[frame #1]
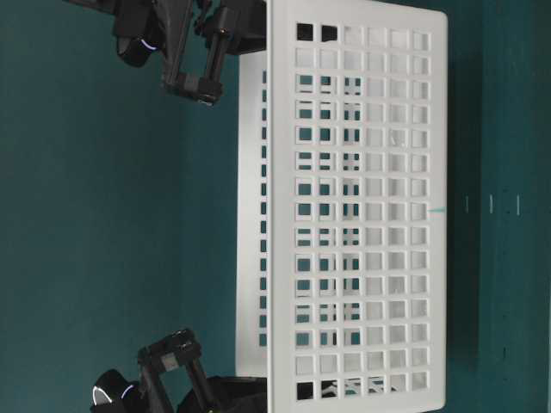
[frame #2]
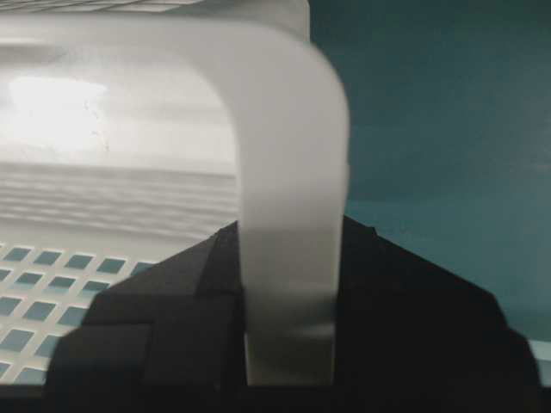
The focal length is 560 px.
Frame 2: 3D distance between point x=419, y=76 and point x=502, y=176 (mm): 55
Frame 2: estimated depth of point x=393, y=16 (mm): 210
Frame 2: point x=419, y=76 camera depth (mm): 219
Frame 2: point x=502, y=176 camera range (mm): 232
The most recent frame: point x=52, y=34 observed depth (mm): 89
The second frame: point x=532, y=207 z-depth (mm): 236
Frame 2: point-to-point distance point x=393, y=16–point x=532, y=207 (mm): 99
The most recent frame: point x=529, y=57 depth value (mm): 207
